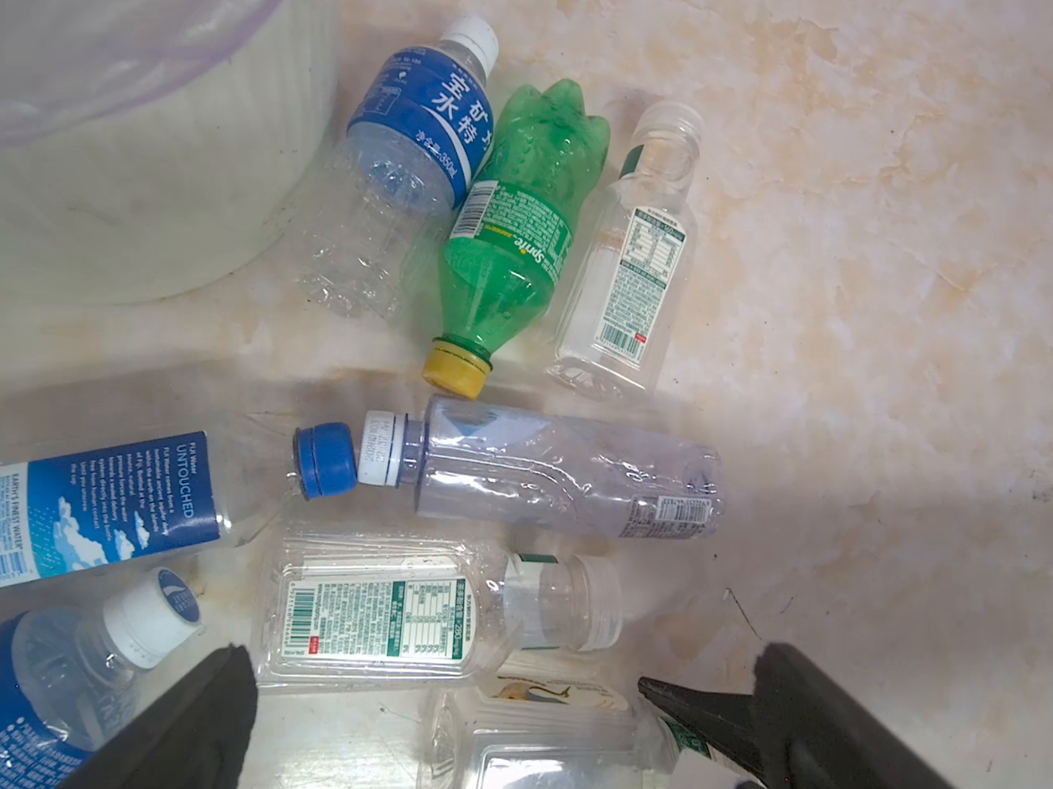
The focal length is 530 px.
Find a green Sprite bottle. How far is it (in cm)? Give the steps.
Position in the image: (512, 225)
Edge pixels: (448, 391), (575, 83)
Span in the image = √((575 − 448)² + (391 − 83)²) = 333 px
Physical span ≈ 16.0 cm
Distance from the camera = focal length × physical span ÷ span in the image = 530 × 16.0 ÷ 333 = 25.5 cm
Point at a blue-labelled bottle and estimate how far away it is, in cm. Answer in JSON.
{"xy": [421, 128], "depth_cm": 24.5}
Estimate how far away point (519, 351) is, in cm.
30.9
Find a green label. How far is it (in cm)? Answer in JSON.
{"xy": [387, 608], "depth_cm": 21.4}
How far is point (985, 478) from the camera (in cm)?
37.4
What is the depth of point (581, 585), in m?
0.254
